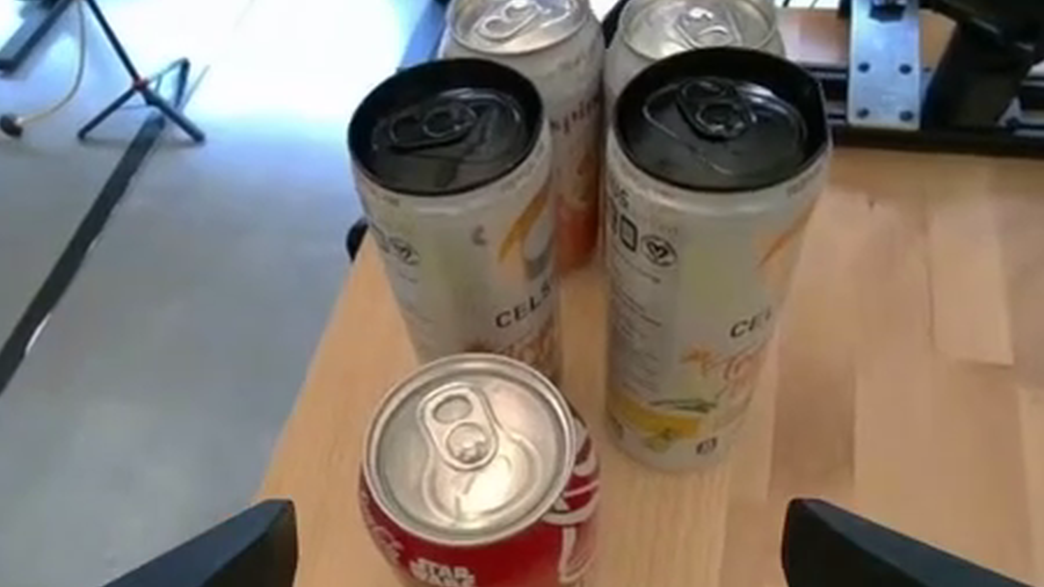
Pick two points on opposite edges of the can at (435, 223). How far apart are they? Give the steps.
Real size: about 5.1 cm
Opposite edges: (369, 226), (549, 218)
Size in the image = sqrt((549 - 369)^2 + (226 - 218)^2) = 180 px
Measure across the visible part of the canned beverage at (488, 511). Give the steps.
Real size: about 5.8 cm
Opposite edges: (363, 511), (595, 511)
Size in the image = 595 - 363 = 232 px
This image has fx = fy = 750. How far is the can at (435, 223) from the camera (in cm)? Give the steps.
Depth = focal length * real size / size in the image = 750 * 5.1 / 180 = 21.2 cm
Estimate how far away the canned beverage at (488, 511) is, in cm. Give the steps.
Depth = focal length * real size / size in the image = 750 * 5.8 / 232 = 18.8 cm
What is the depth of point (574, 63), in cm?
27.1
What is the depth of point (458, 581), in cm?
18.6
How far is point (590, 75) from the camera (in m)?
0.28
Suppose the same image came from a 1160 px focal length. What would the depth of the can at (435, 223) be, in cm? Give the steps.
Depth = focal length * real size / size in the image = 1160 * 5.1 / 180 = 32.9 cm
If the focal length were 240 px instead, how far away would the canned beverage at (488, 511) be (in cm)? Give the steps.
Depth = focal length * real size / size in the image = 240 * 5.8 / 232 = 6.0 cm
